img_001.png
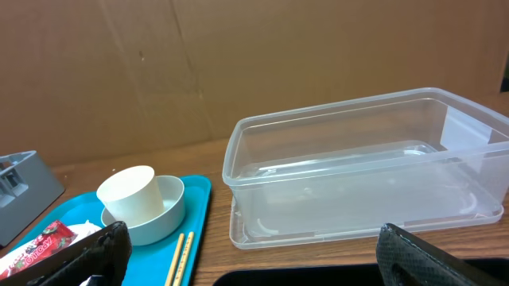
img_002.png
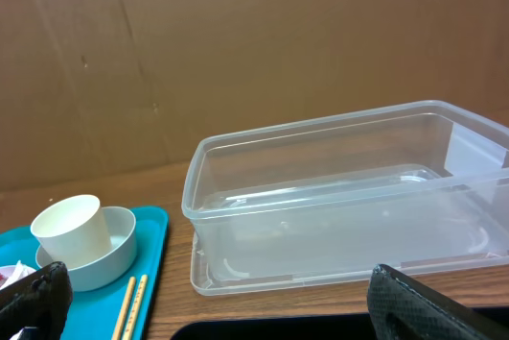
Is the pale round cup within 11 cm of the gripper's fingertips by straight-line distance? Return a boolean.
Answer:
False
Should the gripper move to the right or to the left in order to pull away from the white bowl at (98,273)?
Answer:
Right
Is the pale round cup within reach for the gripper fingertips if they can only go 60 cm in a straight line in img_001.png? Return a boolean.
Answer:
True
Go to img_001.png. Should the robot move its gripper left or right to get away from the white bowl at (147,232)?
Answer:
Right
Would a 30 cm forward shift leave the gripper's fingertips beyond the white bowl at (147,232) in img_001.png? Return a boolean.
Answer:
True
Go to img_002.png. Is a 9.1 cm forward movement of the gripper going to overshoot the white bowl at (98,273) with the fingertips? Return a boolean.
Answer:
False
